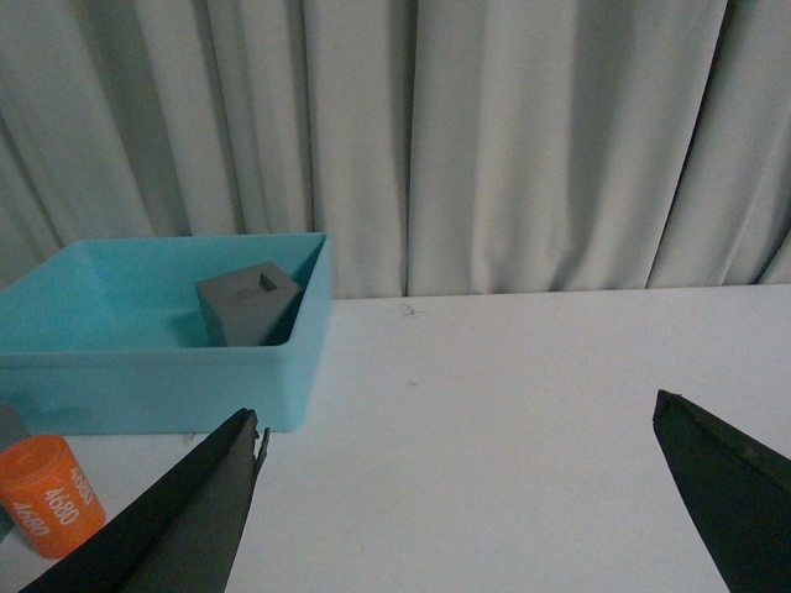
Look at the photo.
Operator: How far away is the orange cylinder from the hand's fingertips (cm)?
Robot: 34.8 cm
